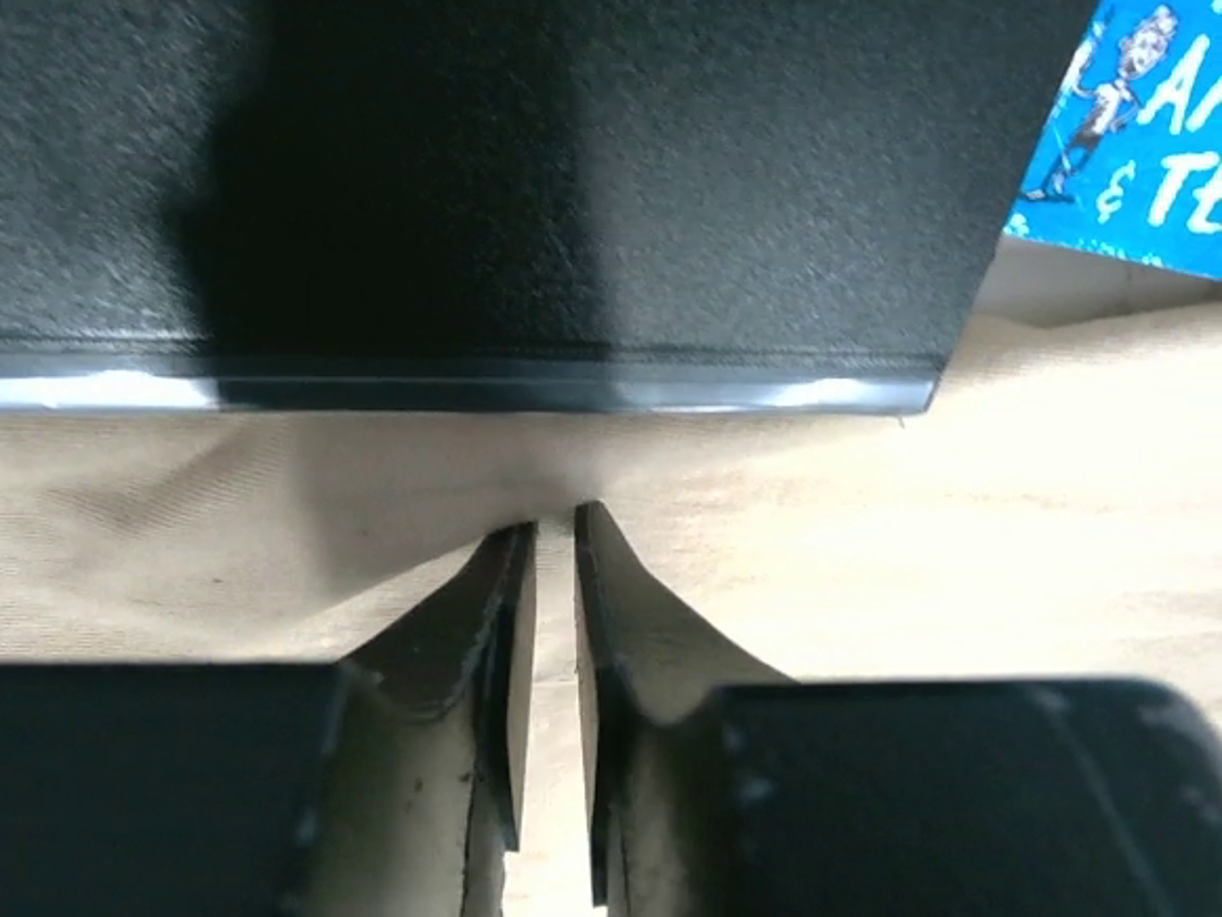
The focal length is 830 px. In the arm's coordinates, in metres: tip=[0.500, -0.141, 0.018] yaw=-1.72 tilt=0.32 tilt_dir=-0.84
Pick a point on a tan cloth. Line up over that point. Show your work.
Tan cloth: pixel (1033, 526)
Going straight down, the gripper lands at: (549, 510)
Offset right in the picture ≈ 0.113 m
Offset up in the picture ≈ -0.029 m
Picture right, in the arm's axes = (cos(yaw), sin(yaw)) = (cos(-1.72), sin(-1.72)) = (-0.149, -0.989)
Picture up, in the arm's axes = (-sin(yaw), cos(yaw)) = (0.989, -0.149)
Move = offset right · picture right + offset up · picture up = 0.113 · (-0.149, -0.989) + (-0.029) · (0.989, -0.149) = (-0.046, -0.107) m
Target = tip + move = (0.500, -0.141) + (-0.046, -0.107) = (0.454, -0.248) m
Length of the move = √((-0.046)² + (-0.107)²) = 0.116 m
Lined up already (within 0.02 m)? 0.116 ≥ 0.02, so no
